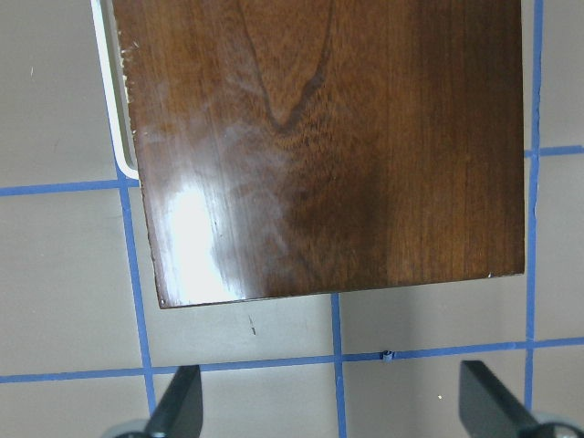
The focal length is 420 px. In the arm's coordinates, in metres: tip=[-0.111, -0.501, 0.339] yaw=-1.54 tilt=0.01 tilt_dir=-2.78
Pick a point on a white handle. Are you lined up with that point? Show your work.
White handle: pixel (120, 140)
Where the gripper would land: (313, 279)
Error right in the image ≈ -0.148 m
Error up in the image ≈ 0.102 m
Image right, in the arm's axes = (cos(yaw), sin(yaw)) = (cos(-1.54), sin(-1.54)) = (0.031, -1.000)
Image up, in the arm's axes = (-sin(yaw), cos(yaw)) = (1.000, 0.031)
Move = error right × image right + error up × image up = -0.148 × (0.031, -1.000) + 0.102 × (1.000, 0.031) = (0.097, 0.151) m
Goal = tip + move = (-0.111, -0.501) + (0.097, 0.151) = (-0.014, -0.350) m
Distance to move = √(0.097² + 0.151²) = 0.179 m
Lined up (within 0.02 m)? 0.179 ≥ 0.02, so no
